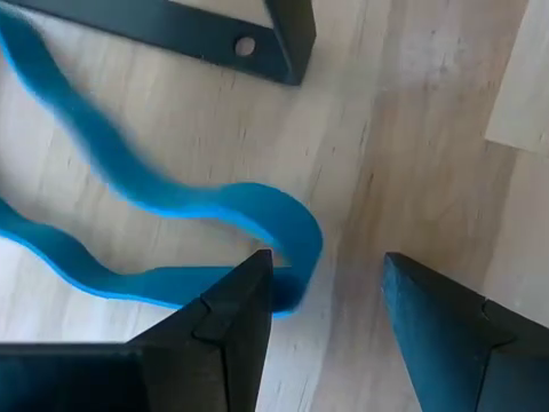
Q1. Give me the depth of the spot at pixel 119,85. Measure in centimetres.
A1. Looks like 12.0 cm.

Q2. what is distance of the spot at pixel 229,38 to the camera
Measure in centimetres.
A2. About 11.1 cm.

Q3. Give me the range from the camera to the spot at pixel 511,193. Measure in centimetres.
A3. Approximately 9.8 cm.

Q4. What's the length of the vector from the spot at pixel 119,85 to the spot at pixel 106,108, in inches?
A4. Somewhere around 0.3 in.

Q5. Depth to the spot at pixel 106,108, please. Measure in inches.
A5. About 4.8 in.

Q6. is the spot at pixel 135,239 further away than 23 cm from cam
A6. no

